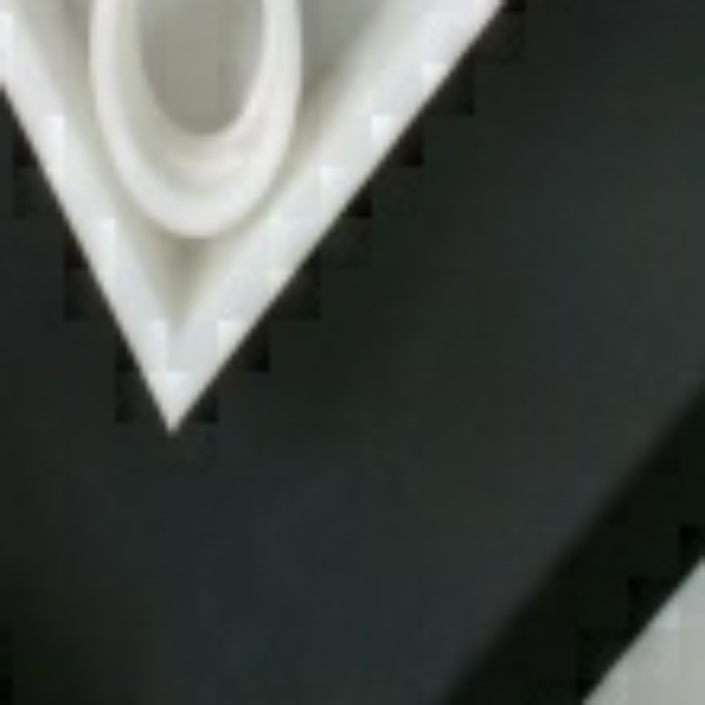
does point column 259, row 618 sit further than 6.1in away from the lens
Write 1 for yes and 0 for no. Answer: 1
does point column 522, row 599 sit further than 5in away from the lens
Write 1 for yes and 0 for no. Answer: 1
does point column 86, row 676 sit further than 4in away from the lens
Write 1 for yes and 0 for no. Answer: 1
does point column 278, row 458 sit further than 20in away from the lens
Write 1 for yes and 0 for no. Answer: 0
